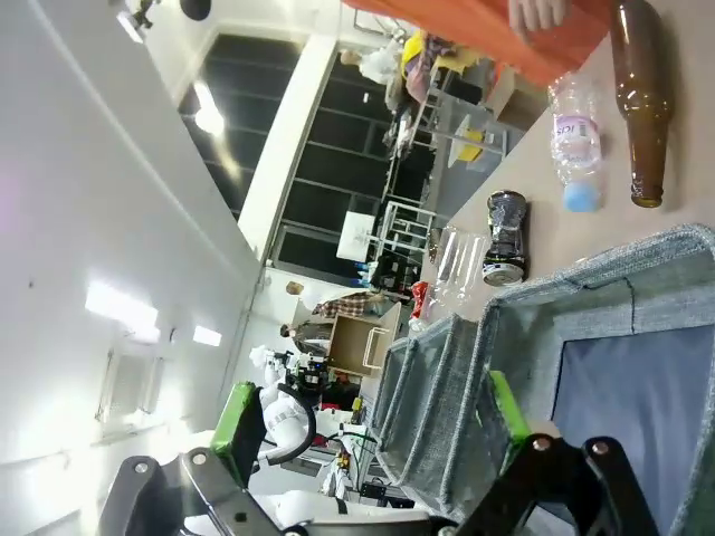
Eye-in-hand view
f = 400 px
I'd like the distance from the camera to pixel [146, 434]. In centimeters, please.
304.6
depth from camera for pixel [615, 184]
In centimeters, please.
32.6
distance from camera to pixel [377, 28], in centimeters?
479.9
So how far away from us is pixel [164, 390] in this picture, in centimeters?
335.2
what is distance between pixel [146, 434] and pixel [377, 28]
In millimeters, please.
5492
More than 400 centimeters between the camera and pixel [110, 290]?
no
